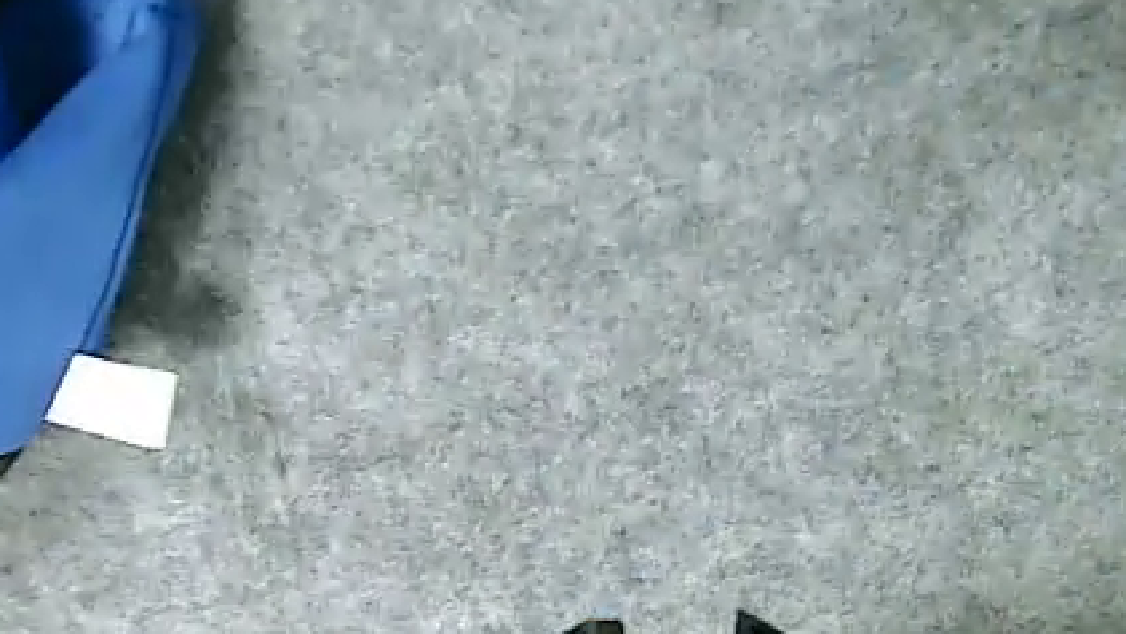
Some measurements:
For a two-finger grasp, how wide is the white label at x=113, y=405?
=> 1.8 cm.
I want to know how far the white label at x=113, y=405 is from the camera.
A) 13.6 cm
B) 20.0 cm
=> B
